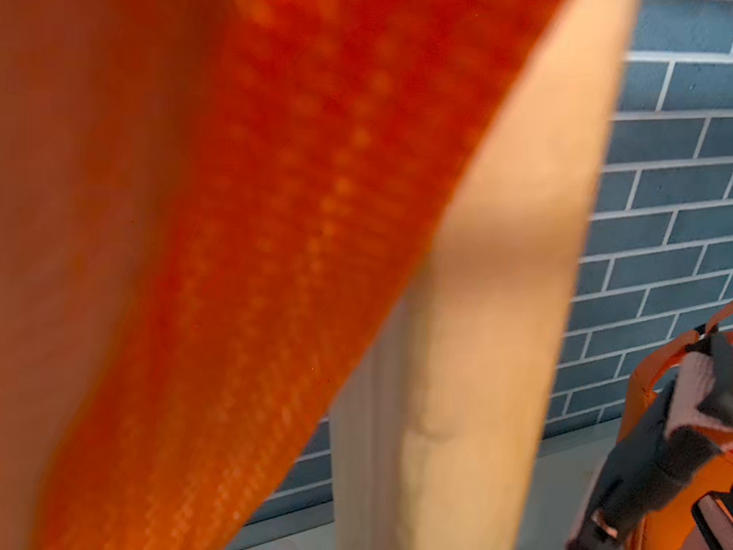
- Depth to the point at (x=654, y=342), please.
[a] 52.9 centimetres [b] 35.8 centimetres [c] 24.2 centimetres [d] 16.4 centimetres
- a
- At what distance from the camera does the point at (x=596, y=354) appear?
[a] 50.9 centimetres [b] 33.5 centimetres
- a
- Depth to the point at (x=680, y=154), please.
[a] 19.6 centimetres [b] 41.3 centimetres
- b
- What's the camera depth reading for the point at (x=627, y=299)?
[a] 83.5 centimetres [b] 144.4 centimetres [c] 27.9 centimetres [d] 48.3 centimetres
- d
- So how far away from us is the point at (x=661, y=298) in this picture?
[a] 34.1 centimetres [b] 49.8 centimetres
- b
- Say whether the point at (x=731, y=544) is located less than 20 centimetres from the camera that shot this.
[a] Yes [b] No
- b
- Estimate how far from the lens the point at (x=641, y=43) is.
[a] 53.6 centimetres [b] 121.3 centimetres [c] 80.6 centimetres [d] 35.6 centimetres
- d
